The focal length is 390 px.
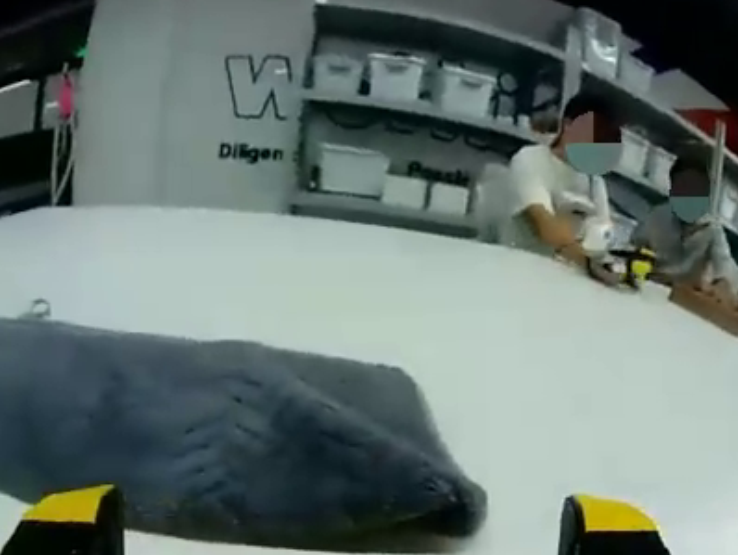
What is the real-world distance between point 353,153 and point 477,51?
1.107 metres

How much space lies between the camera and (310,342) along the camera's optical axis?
1.071ft

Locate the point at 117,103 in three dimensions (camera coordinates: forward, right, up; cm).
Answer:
(210.4, -167.0, 126.7)

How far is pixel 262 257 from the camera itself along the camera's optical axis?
0.574 m

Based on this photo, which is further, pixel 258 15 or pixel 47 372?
pixel 258 15

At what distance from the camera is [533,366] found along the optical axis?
347mm

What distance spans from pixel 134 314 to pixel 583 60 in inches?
103.40

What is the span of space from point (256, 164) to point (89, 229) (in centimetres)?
200.2

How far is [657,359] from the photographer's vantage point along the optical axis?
420mm

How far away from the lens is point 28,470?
0.399ft

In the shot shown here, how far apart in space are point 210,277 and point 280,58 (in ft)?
7.987

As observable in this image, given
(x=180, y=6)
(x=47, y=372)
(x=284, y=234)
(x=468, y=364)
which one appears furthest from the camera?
(x=180, y=6)

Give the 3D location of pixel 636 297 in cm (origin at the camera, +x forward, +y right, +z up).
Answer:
(79.3, 65.4, -3.0)

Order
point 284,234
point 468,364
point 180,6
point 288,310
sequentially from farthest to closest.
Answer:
point 180,6 → point 284,234 → point 288,310 → point 468,364

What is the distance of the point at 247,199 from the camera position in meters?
2.579

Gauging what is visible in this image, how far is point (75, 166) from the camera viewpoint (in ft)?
7.009

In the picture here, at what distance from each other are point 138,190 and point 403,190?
5.849 ft

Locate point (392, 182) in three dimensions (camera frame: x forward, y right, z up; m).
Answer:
(2.207, 0.138, 0.543)

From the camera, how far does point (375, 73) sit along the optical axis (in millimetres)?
1843

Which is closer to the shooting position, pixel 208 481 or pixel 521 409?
pixel 208 481

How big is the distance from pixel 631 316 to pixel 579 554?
688 mm

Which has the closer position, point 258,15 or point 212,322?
point 212,322

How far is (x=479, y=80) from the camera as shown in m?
1.876
